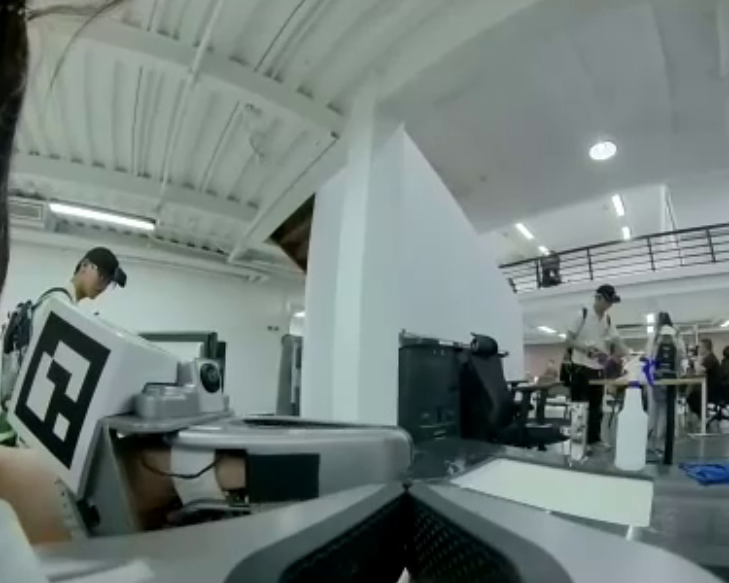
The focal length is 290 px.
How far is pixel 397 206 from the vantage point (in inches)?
60.31

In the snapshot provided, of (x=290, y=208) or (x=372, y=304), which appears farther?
(x=290, y=208)

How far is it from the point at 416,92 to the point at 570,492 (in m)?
1.894

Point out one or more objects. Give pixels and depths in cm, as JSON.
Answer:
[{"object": "bottle", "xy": [632, 428], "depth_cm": 46.2}]

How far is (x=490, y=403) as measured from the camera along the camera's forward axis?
1619 mm

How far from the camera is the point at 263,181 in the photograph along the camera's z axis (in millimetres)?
2763

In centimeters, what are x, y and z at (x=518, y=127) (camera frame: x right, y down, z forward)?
(274.3, -324.2, 490.9)

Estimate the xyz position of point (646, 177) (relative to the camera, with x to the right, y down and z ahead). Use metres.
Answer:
(5.717, -2.762, 4.487)

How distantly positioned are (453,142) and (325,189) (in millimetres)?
4557

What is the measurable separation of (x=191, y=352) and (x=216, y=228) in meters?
3.186

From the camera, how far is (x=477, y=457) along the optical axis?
0.700 meters

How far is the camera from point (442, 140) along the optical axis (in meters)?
5.731

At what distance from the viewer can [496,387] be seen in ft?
5.658

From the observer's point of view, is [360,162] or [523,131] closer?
[360,162]

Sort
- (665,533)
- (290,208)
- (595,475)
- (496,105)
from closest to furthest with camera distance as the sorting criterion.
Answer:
(665,533)
(595,475)
(290,208)
(496,105)

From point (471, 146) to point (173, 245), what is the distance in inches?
220.31

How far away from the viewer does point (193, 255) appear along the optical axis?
4.089 meters

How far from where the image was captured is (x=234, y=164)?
2.508m
